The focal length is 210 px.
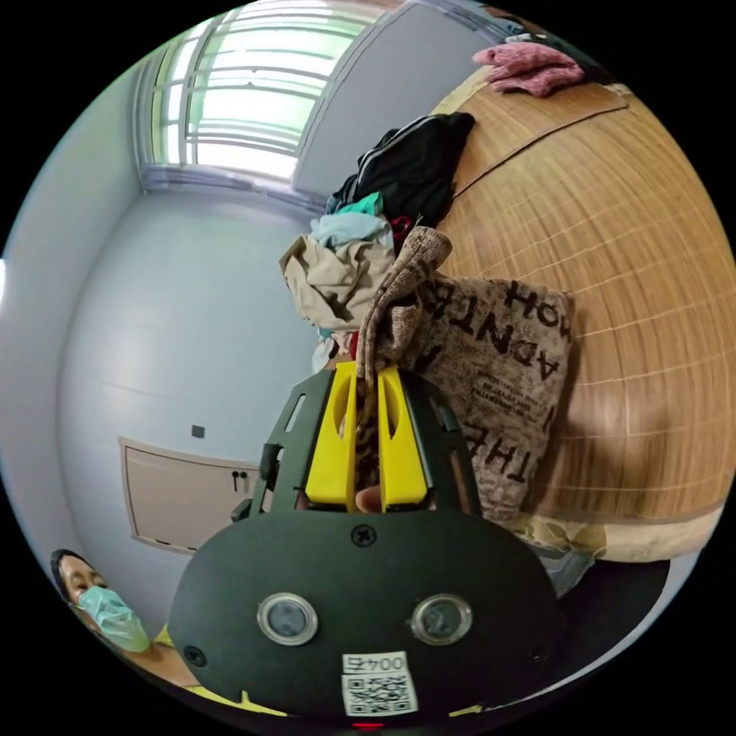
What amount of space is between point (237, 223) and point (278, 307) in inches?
40.91

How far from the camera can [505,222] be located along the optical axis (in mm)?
296

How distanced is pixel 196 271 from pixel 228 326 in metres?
0.62

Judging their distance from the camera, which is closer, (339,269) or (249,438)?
(339,269)

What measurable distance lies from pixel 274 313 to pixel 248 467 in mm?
1362

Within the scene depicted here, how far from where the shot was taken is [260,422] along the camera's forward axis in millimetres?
1650

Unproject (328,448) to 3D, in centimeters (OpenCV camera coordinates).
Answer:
(-1.4, 2.6, 7.3)

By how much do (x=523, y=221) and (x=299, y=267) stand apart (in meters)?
0.64

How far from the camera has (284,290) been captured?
5.918 feet

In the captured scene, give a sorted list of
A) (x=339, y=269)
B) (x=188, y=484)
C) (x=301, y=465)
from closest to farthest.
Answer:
(x=301, y=465)
(x=339, y=269)
(x=188, y=484)

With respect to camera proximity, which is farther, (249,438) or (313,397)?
(249,438)

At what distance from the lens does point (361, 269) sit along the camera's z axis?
1.713 ft

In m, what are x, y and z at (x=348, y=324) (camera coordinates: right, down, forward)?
(-0.056, -0.149, 0.611)

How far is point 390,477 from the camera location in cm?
6.5

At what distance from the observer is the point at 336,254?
0.53 m

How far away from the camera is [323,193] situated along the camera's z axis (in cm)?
167.2

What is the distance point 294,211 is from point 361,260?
2.10 m

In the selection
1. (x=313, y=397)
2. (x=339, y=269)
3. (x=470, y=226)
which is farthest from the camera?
(x=339, y=269)

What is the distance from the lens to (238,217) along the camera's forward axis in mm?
1563

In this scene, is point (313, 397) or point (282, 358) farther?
point (282, 358)

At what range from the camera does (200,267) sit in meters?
1.41

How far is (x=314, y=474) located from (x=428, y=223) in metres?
0.63

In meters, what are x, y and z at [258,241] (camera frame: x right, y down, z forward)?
(-1.061, -1.308, 1.686)
